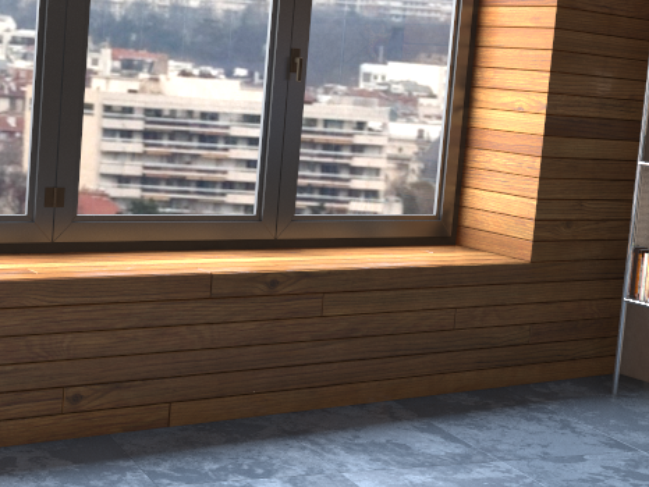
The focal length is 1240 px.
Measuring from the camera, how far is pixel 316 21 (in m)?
4.92

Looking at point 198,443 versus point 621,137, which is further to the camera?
point 621,137

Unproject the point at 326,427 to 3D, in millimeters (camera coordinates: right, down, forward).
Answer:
(8, 652, 4386)

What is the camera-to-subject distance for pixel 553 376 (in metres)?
5.39

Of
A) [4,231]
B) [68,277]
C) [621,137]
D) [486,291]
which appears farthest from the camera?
[621,137]

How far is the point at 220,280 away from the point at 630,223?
2164mm

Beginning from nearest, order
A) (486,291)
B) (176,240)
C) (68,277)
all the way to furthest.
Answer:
(68,277), (176,240), (486,291)

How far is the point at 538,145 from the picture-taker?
16.9 feet

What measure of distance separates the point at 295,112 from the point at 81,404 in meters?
1.52

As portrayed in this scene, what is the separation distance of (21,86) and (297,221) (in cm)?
129

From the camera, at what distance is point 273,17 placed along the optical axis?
478 centimetres

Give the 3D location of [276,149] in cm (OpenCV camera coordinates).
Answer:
(-19, -37, 487)

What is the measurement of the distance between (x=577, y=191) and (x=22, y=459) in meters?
2.67

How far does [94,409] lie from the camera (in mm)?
4051

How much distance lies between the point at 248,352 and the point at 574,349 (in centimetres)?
173

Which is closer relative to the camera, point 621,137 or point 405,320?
point 405,320

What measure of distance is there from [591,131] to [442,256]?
866mm

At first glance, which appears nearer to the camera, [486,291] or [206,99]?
[206,99]

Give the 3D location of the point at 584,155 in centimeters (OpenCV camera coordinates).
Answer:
(112, -38, 529)

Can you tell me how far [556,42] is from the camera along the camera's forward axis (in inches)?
200

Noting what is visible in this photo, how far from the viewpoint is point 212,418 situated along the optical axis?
4.34m

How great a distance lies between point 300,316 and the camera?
14.8 ft

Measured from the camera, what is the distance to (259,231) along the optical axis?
192 inches
